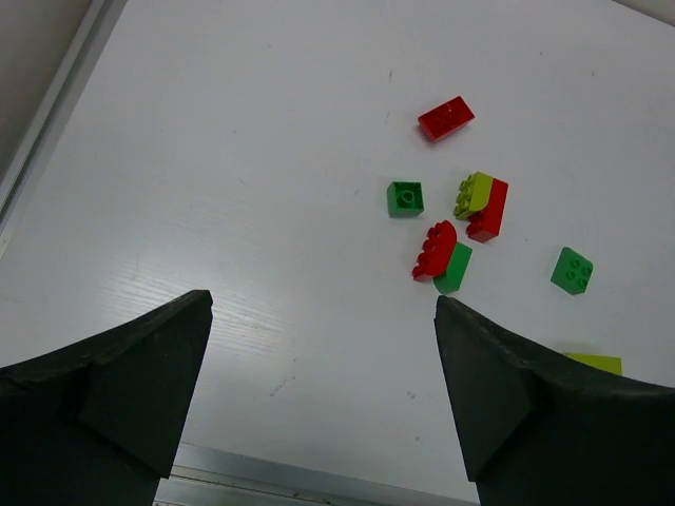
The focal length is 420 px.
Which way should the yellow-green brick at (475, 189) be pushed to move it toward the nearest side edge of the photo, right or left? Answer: right
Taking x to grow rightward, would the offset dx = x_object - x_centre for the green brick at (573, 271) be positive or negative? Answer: positive
